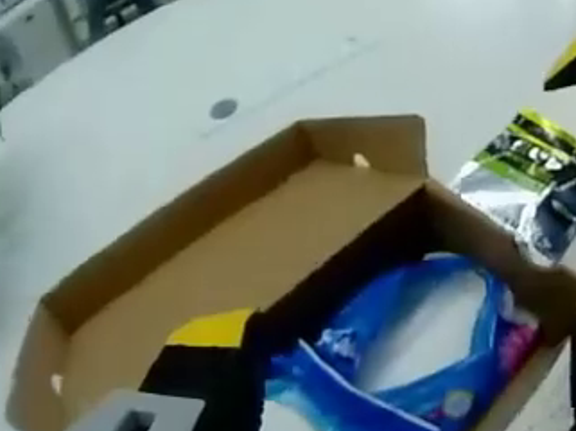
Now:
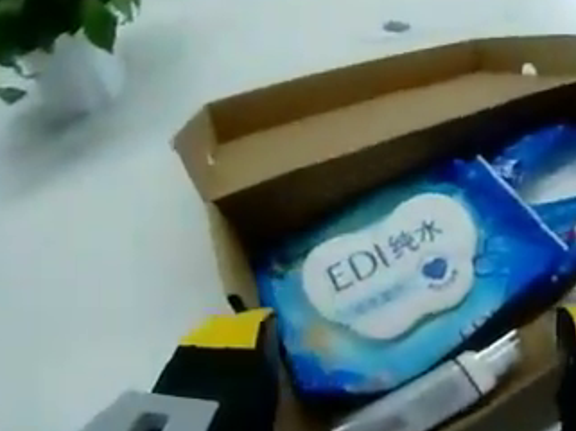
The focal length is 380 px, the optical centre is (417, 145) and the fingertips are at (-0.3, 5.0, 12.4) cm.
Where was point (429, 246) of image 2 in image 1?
out of view
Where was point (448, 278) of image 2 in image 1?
out of view
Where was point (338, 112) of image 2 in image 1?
[179, 258]
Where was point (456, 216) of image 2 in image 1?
[293, 425]
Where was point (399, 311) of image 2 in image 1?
out of view
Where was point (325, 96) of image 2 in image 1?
[158, 245]
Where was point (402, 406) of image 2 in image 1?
out of view
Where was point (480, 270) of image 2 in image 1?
out of view
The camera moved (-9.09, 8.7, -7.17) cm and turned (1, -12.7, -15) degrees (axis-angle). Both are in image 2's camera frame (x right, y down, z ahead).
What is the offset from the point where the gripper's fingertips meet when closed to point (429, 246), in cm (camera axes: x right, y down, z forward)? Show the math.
In image 1: out of view, so can't triangulate
Depth: about 22.1 cm
Right of the camera = (x - centre x) * depth / focal length = (429 - 417) * 22.1 / 380 = 0.7 cm
Down from the camera = (y - centre y) * depth / focal length = (246 - 145) * 22.1 / 380 = 5.9 cm
From the fingertips = (right, down, depth) - fingertips = (0.7, 5.9, 22.1) - (-0.3, 5.0, 12.4) = (1.0, 0.9, 9.7) cm
Between the fingers? no
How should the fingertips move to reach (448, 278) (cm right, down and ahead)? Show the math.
In image 1: out of view, so can't triangulate
Depth: about 21.0 cm
Right of the camera: about 1.7 cm
Down from the camera: about 7.7 cm
From the fingertips = (right, down, depth) - fingertips = (1.7, 7.7, 21.0) - (-0.3, 5.0, 12.4) = (2.0, 2.7, 8.6) cm
Between the fingers? no
